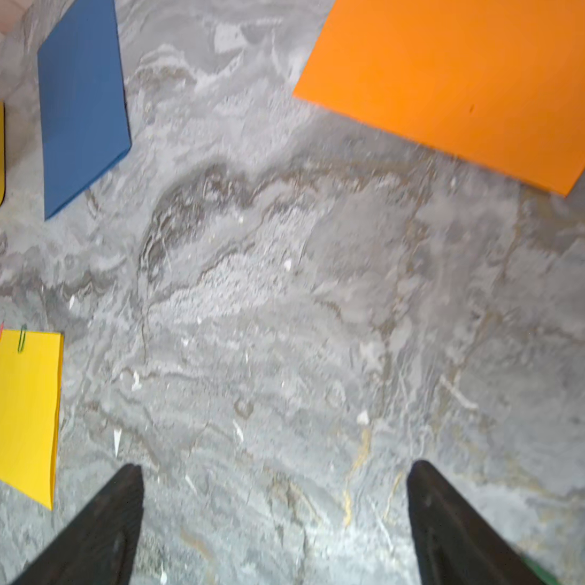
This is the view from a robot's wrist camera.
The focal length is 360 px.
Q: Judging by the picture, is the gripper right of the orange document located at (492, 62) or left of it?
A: left
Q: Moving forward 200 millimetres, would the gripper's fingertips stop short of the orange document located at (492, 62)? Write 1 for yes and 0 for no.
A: 0
